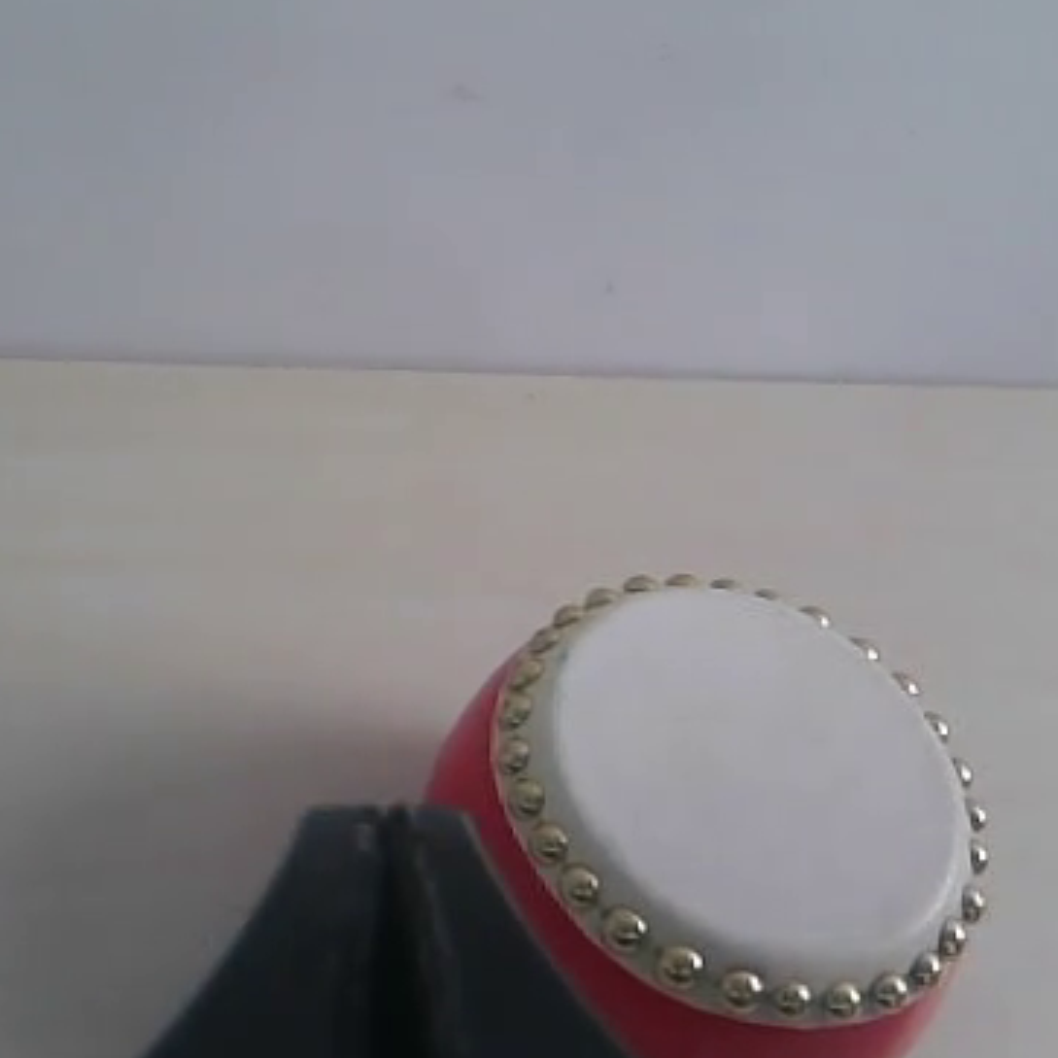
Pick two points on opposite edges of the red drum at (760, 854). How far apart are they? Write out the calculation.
Real span ~ 12.9 cm
Edge pixels: (539, 633), (926, 1021)
Apparent span = sqrt((926 - 539)**2 + (1021 - 633)**2) = 548 px
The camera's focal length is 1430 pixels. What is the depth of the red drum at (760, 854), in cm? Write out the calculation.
Depth = focal length * real span / apparent span = 1430 * 12.9 / 548 = 33.7 cm
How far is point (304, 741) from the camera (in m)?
0.462
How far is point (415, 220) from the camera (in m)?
0.537
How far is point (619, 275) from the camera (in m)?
0.575
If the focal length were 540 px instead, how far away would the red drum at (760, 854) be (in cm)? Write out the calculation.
Depth = focal length * real span / apparent span = 540 * 12.9 / 548 = 12.7 cm
